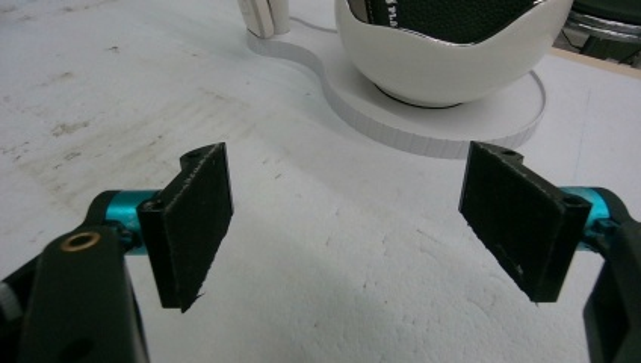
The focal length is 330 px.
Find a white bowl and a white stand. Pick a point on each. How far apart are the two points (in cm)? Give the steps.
White bowl: at (433, 71), depth ≈ 17.7 cm
White stand: at (433, 132), depth ≈ 20.4 cm
Offset across the image ≈ 3.0 cm
Depth offset = 20.4 − 17.7 = 2.7 cm
Total distance = √(offset across the image² + depth offset²) = √(3.0² + 2.7²) = 4.0 cm
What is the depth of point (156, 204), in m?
0.073
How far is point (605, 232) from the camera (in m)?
0.073
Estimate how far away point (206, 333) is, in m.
0.131
